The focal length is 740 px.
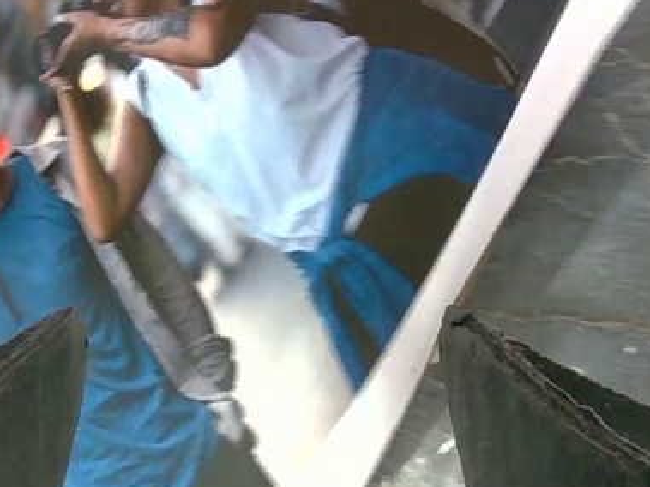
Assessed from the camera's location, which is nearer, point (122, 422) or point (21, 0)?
point (122, 422)

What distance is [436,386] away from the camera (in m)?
0.185

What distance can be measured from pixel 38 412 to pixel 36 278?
0.151 meters

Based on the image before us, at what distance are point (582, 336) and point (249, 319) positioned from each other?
3.52 inches

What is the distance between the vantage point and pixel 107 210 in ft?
0.784

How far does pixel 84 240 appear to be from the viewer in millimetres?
244

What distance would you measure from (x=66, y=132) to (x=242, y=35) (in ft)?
0.255

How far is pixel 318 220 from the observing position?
201 mm

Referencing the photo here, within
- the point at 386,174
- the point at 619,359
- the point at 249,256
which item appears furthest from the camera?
the point at 249,256

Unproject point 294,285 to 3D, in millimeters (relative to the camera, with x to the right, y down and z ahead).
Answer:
(-9, 12, 205)

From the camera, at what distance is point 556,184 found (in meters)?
0.172

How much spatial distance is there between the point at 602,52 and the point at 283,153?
0.084 metres

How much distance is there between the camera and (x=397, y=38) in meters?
0.191

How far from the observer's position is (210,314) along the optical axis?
218 millimetres

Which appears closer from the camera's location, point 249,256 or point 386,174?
point 386,174

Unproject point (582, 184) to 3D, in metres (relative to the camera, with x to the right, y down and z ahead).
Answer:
(0.057, -0.013, 0.169)

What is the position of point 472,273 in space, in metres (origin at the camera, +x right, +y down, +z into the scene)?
(0.035, 0.007, 0.181)

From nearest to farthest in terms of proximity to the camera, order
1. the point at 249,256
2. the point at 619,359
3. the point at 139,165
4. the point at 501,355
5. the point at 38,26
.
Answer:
the point at 501,355 → the point at 619,359 → the point at 249,256 → the point at 139,165 → the point at 38,26

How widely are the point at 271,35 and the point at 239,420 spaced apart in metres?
0.111

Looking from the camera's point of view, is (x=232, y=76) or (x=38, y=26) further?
(x=38, y=26)

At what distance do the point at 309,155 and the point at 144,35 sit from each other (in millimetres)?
74

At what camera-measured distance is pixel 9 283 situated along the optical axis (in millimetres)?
262

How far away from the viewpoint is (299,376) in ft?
0.668
